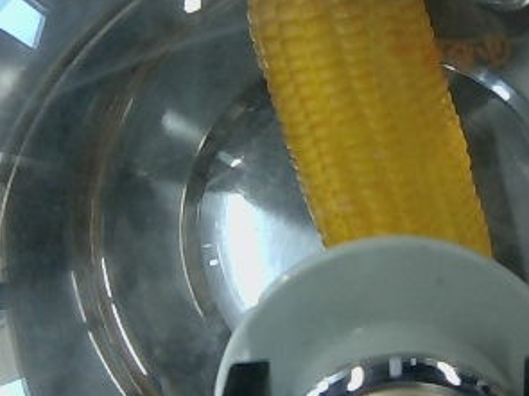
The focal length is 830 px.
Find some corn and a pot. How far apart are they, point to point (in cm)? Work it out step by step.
Corn: at (348, 54), depth ~ 22.5 cm
Pot: at (85, 206), depth ~ 23.5 cm
Difference across the image ~ 8.6 cm
Depth difference = 23.5 - 22.5 = 1.0 cm
Distance = sqrt(difference across the image**2 + depth difference**2) = sqrt(8.6**2 + 1.0**2) = 8.7 cm
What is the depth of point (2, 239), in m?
0.210
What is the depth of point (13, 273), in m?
0.217
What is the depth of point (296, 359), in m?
0.147
